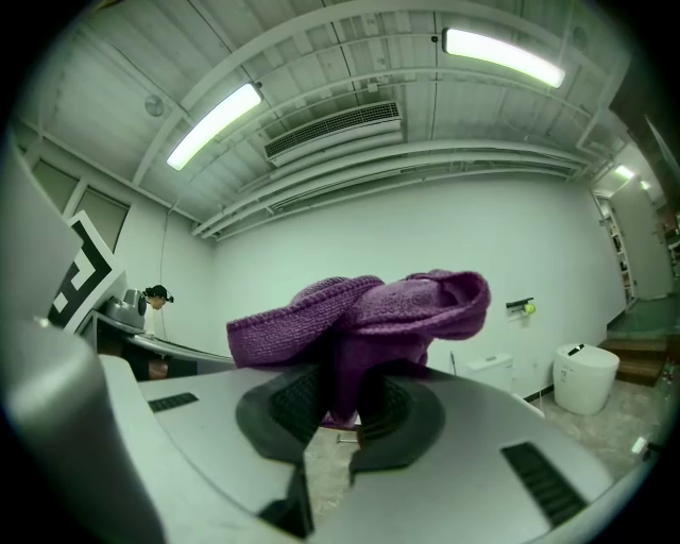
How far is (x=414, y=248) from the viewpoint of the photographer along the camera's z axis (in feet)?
4.859

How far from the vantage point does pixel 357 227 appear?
170.1 cm

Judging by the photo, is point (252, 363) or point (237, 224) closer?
point (252, 363)

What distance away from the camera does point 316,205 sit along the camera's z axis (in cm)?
183.2

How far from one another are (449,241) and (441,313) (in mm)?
1682

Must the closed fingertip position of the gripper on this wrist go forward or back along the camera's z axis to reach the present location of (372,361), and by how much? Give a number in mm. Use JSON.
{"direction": "back", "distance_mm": 27}

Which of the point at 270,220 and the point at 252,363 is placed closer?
the point at 252,363

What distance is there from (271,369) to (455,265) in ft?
5.476

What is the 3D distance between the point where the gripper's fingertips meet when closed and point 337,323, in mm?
33

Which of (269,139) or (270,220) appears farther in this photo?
(270,220)

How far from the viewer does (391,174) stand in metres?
1.600

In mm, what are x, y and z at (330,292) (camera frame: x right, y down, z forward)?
(-7, 11, 88)

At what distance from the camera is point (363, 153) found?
1277mm

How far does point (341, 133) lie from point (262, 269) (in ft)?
5.781

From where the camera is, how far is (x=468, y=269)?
1291 mm

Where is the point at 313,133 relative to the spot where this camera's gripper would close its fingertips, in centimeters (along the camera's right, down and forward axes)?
(-24.9, -127.2, 104.2)

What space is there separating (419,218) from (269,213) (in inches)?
74.07

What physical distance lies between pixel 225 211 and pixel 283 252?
0.961m

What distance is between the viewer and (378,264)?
155.0 cm

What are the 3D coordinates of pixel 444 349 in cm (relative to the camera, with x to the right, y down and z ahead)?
(89.5, 67.8, 121.1)

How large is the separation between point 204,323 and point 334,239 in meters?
2.422

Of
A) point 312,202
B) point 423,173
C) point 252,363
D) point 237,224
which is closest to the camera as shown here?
point 252,363

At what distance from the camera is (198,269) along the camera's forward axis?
6.919 feet

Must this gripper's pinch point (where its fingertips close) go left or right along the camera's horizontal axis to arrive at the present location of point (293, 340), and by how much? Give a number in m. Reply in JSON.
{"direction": "left", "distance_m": 0.019}

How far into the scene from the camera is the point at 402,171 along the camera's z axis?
1570 millimetres

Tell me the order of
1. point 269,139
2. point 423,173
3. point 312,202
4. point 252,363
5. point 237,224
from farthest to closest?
point 237,224, point 312,202, point 423,173, point 269,139, point 252,363

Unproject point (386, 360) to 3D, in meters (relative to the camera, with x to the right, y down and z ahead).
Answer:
(0.023, 0.048, 0.080)
